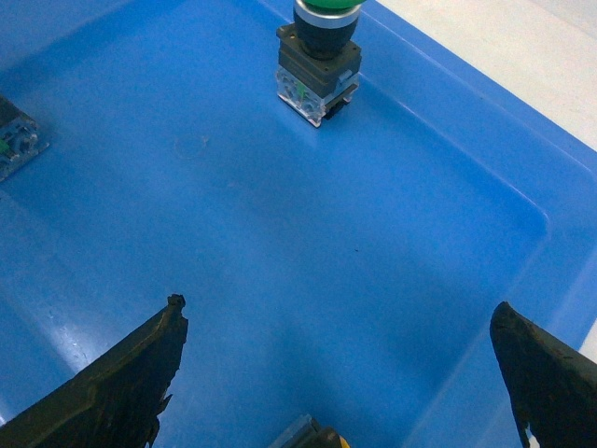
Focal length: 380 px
the green-capped button at pixel (319, 56) offset from fingertips (cm):
left 0.5, up 5.5 and forward 11.2
